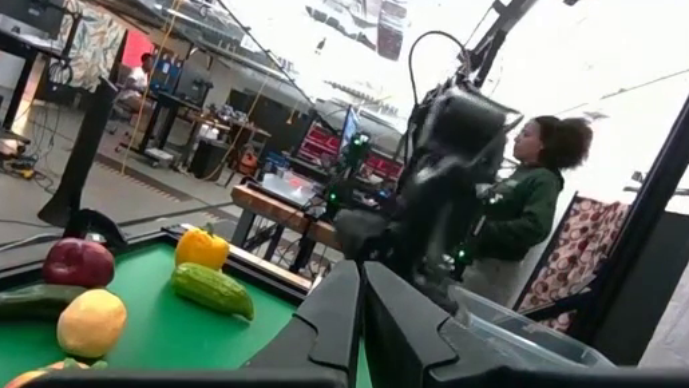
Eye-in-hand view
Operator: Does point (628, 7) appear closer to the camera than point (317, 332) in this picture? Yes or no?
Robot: No.
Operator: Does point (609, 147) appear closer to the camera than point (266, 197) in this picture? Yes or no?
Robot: No.
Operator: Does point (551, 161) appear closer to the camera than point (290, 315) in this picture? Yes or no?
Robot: No.
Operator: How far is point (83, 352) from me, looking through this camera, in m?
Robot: About 0.37 metres.
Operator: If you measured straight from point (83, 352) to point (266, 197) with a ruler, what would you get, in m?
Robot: About 1.52 metres.
